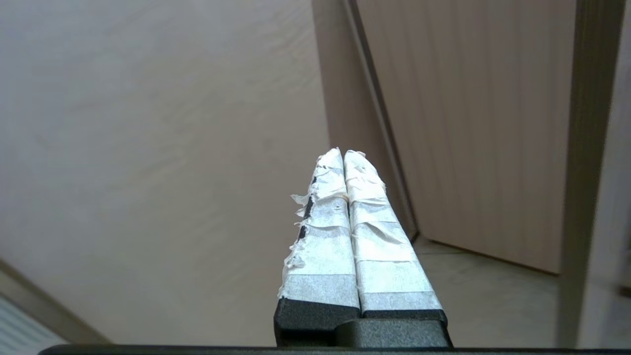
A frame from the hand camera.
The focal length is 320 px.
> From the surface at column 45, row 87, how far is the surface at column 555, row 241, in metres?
0.893
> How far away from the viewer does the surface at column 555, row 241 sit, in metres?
0.676
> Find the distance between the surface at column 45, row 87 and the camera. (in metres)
0.327
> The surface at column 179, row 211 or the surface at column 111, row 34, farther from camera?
surface at column 179, row 211
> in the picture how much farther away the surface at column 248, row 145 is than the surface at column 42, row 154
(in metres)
0.181
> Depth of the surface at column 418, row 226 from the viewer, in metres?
0.913
